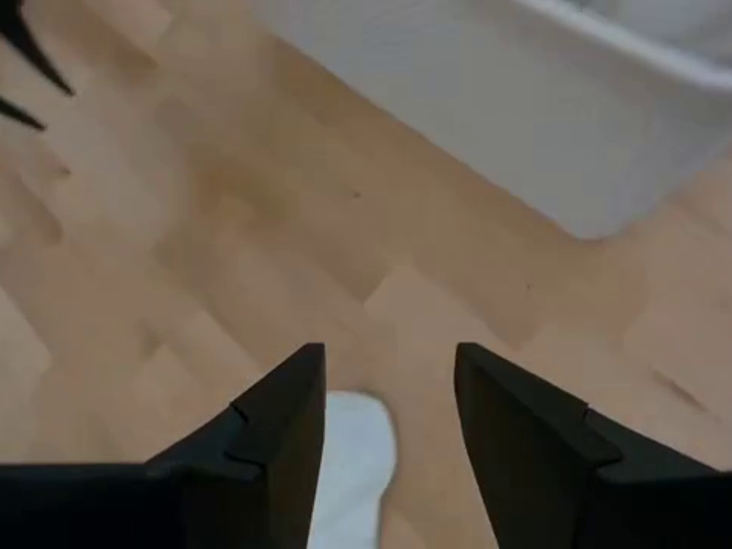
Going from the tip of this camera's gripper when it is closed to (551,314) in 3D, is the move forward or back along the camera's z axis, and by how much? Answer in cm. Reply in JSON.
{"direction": "forward", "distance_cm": 21.0}

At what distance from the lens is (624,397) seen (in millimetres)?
300

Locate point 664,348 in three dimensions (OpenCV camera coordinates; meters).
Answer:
(0.176, 0.044, 0.300)

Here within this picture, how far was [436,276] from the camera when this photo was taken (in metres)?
0.34

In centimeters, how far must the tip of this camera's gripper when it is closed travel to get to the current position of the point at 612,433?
5.0

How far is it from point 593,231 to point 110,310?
0.37 meters

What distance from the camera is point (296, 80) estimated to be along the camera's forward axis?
15.97 inches

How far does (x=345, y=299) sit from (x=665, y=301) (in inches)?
7.95

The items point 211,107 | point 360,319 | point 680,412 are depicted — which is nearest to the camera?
point 680,412

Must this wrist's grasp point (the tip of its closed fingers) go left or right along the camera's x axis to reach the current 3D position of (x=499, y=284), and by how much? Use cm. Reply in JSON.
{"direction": "right", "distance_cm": 8.2}

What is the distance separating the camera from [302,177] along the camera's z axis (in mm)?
386

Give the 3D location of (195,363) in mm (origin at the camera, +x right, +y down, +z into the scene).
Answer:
(-132, 69, 379)

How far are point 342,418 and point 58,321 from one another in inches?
10.91

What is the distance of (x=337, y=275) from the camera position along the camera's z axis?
363 millimetres

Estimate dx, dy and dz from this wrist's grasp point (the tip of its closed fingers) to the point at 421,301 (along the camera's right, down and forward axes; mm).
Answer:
(32, -1, 234)

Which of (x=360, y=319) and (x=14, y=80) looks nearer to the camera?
(x=360, y=319)

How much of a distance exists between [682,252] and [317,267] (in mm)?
235

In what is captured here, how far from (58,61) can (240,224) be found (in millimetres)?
292

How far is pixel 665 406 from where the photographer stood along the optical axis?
29.3cm

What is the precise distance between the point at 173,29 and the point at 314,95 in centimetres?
17.1

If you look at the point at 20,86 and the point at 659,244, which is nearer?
the point at 659,244

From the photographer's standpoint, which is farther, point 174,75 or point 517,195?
point 174,75

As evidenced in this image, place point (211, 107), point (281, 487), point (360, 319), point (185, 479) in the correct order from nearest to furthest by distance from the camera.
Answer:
point (185, 479)
point (281, 487)
point (360, 319)
point (211, 107)

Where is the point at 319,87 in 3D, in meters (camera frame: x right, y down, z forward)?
(-0.038, -0.150, 0.399)

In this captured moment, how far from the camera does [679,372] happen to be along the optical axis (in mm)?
295

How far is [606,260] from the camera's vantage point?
318 millimetres

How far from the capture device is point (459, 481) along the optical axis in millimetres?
314
